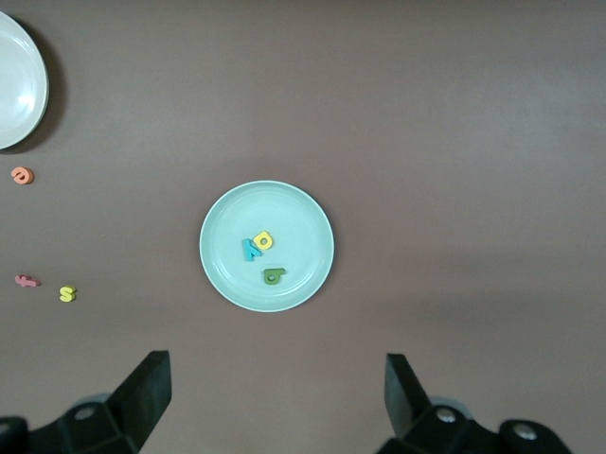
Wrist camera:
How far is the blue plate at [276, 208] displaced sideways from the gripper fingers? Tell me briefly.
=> I'd say 2.8 centimeters left.
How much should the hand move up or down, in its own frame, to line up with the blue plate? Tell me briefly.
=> 4.4 centimeters up in the tool frame.
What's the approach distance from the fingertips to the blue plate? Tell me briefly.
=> Around 39.6 centimeters to go.
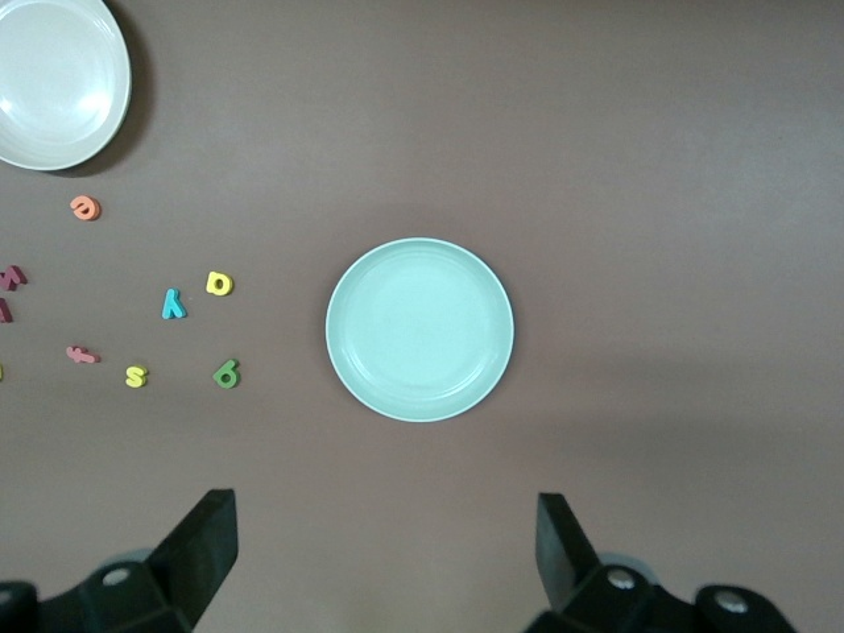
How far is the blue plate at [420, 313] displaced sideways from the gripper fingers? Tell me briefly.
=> I'd say 0.9 centimeters right.
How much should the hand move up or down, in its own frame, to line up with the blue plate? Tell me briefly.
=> 2.0 centimeters up in the tool frame.
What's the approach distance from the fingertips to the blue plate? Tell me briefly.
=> Around 39.8 centimeters to go.
